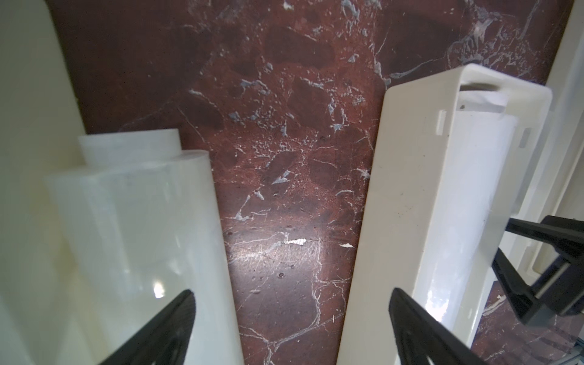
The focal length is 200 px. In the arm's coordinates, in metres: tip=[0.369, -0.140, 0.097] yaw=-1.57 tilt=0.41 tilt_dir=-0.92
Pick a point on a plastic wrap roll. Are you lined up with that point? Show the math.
Plastic wrap roll: pixel (138, 212)
Going straight down, the gripper lands at: (259, 226)
Gap right in the image ≈ -0.061 m
Gap up in the image ≈ 0.039 m
Image right, in the arm's axes = (cos(yaw), sin(yaw)) = (cos(-1.57), sin(-1.57)) = (0.001, -1.000)
Image up, in the arm's axes = (-sin(yaw), cos(yaw)) = (1.000, 0.001)
Move = gap right × image right + gap up × image up = -0.061 × (0.001, -1.000) + 0.039 × (1.000, 0.001) = (0.039, 0.061) m
Goal = tip + move = (0.369, -0.140) + (0.039, 0.061) = (0.408, -0.079) m
Length of the move = √(0.039² + 0.061²) = 0.072 m
Lined up (within 0.02 m)? 0.072 ≥ 0.02, so no
